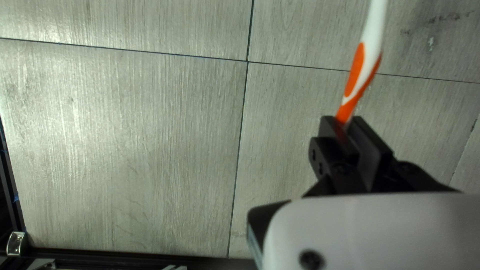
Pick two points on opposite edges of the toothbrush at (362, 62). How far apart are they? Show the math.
True size ≈ 1.1 cm
Opposite edges: (353, 60), (378, 67)
Size in pixels = √((378 − 353)² + (67 − 60)²) = 26 px
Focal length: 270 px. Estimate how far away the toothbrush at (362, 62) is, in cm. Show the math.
Depth = focal length × true size / size in pixels = 270 × 1.1 / 26 = 11.4 cm
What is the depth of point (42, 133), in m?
0.350
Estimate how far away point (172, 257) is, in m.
0.422
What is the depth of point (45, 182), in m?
0.376
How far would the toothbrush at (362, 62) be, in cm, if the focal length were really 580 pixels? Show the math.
Depth = focal length × true size / size in pixels = 580 × 1.1 / 26 = 24.5 cm
